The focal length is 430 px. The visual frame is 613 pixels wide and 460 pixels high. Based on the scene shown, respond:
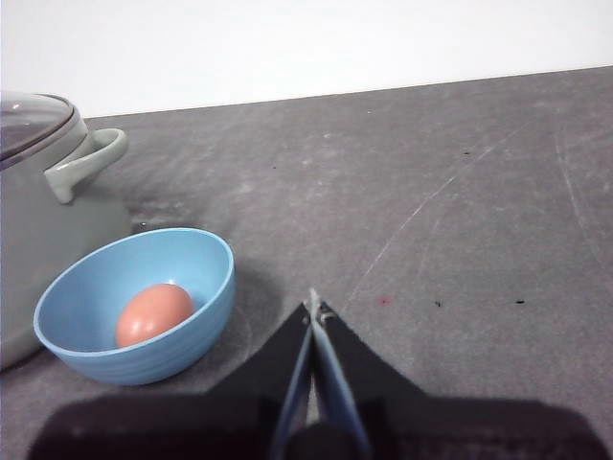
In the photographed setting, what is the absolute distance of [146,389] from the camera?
26.9 cm

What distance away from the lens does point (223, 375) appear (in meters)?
0.269

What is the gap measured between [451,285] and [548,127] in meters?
0.310

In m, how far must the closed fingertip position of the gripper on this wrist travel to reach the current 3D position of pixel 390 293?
0.187

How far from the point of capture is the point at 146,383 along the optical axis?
0.835ft

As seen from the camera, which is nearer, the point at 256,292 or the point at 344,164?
the point at 256,292

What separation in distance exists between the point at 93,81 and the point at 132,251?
0.615 metres

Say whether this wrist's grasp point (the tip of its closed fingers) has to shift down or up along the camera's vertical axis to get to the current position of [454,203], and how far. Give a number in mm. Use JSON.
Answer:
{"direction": "up", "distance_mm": 49}

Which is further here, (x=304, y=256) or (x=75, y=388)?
(x=304, y=256)

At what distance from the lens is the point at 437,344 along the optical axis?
267 mm

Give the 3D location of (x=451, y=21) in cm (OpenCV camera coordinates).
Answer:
(21.2, -32.0, 67.0)

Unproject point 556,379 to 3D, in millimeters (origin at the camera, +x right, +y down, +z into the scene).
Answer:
(132, 83, 237)

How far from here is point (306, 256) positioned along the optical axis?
1.195 feet

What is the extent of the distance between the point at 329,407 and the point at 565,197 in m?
0.365

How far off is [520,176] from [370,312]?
0.234 metres

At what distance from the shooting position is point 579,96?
0.583 metres

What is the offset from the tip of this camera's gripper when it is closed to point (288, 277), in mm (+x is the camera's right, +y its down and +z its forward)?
(-20, 13, 209)

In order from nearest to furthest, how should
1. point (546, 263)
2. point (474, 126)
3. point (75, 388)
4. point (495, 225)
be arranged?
point (75, 388) < point (546, 263) < point (495, 225) < point (474, 126)

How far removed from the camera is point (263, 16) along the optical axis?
69.9 cm

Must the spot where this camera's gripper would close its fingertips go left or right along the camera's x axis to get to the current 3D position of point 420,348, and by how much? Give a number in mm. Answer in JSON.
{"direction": "right", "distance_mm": 66}

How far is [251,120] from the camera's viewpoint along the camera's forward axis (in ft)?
2.275

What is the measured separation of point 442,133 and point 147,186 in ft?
1.210

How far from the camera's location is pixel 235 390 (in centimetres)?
7.9

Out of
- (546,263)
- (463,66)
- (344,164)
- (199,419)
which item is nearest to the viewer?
(199,419)

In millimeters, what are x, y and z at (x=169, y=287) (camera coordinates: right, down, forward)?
(-97, 39, 290)

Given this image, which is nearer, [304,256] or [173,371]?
[173,371]

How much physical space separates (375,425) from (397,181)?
40.5 centimetres
